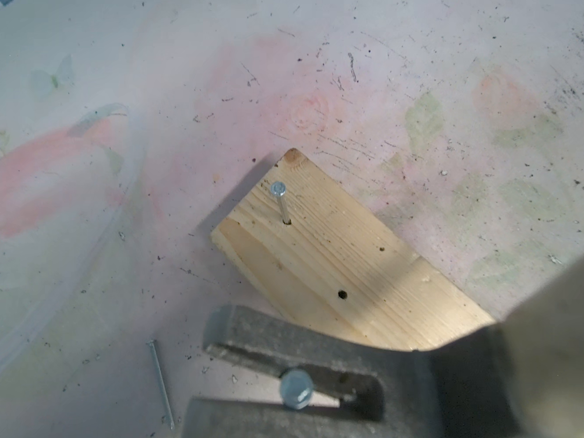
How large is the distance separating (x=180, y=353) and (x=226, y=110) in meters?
0.18

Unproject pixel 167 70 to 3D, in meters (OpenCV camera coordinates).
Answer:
(-0.111, -0.121, 0.271)

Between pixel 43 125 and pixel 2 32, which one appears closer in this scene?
pixel 43 125

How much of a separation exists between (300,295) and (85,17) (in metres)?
0.33

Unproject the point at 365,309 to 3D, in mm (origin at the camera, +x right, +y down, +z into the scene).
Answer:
(41, 48, 160)

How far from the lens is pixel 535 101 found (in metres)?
0.24

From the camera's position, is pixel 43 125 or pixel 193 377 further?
pixel 43 125

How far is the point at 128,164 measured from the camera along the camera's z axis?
9.67 inches

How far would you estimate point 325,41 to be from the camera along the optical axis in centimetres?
26.8

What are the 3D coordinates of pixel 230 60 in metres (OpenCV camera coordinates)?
(-0.054, -0.128, 0.269)

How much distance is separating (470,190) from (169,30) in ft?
0.95

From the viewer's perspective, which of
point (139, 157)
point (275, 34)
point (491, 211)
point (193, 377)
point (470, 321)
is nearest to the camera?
point (470, 321)

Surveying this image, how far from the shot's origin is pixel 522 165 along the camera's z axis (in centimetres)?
22.1

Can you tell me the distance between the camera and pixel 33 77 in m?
0.28

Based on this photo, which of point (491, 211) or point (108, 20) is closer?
point (491, 211)

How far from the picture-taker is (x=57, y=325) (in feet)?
0.69

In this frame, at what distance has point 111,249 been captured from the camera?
0.736 ft

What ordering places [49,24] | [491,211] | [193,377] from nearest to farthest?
[193,377]
[491,211]
[49,24]

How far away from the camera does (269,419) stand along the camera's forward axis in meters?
0.06

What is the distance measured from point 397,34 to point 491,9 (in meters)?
0.08

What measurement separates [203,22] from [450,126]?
233mm

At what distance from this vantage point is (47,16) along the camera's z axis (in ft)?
0.99

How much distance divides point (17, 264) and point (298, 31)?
0.29 metres
